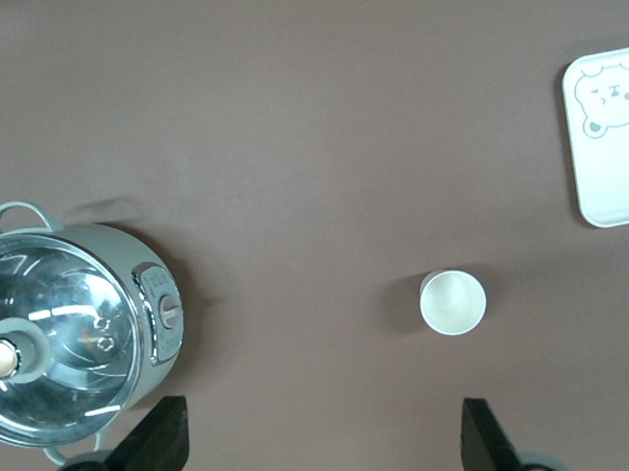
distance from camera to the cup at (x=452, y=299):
55.9 centimeters
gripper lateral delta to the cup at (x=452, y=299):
right 12.8 centimeters
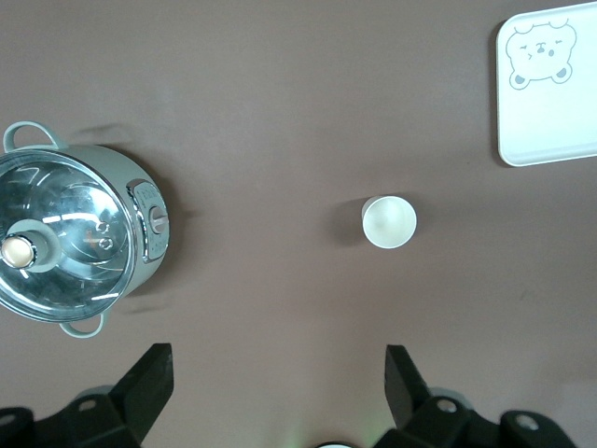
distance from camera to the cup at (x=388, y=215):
52.8 centimeters
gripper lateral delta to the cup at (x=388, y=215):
right 13.7 centimeters
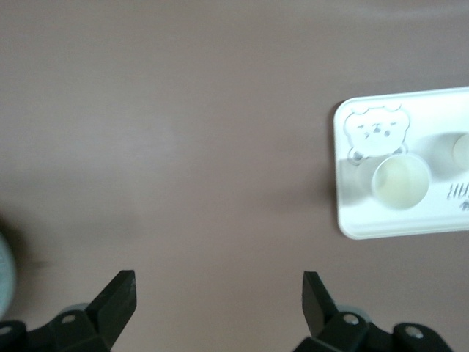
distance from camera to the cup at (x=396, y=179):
44.8 centimeters
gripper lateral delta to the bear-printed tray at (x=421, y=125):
right 29.7 centimeters
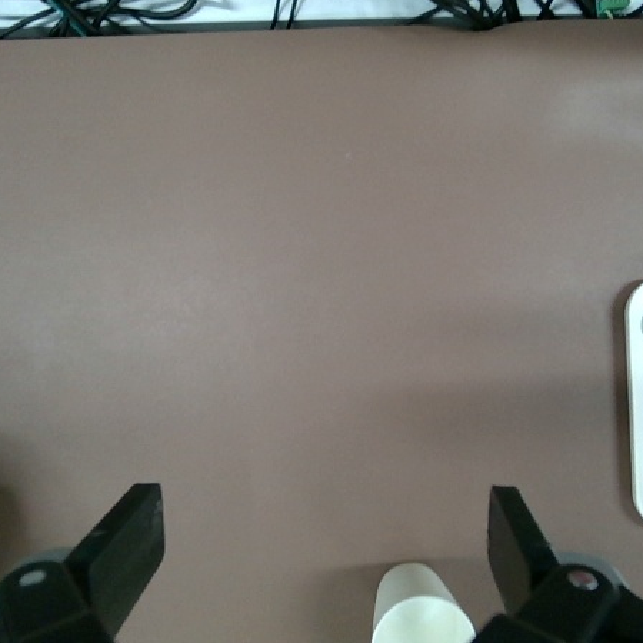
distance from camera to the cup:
39.9 centimeters
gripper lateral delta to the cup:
right 5.2 centimeters
